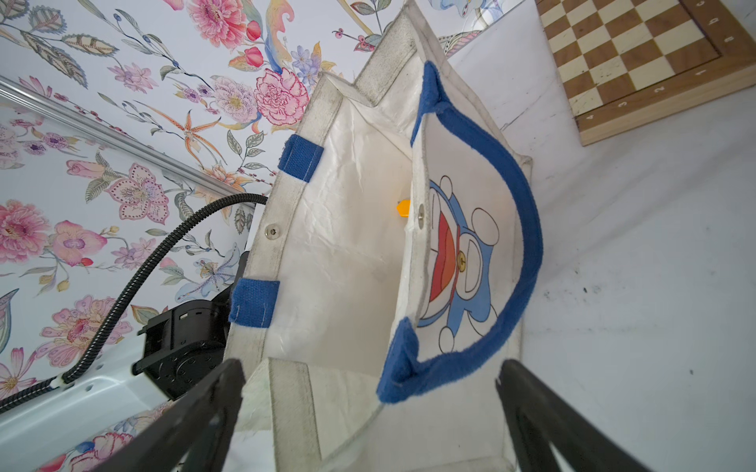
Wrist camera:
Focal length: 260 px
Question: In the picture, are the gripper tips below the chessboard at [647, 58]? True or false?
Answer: true

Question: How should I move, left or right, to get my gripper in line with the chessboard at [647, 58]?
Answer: right

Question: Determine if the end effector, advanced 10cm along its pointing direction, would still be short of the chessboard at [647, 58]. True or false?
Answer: true

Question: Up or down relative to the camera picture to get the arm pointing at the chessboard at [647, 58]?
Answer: up

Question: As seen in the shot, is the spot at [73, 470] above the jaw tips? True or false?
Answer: false

